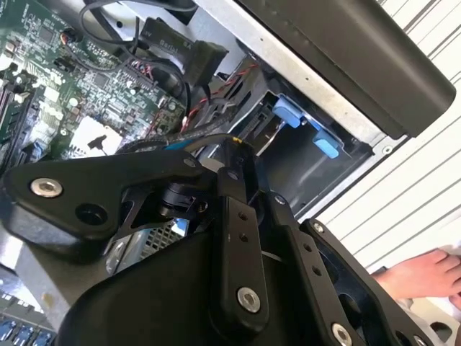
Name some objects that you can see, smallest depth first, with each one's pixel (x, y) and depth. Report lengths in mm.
black cable: [87, 65]; 276 mm
black cable: [186, 87]; 286 mm
green circuit board: [125, 100]; 297 mm

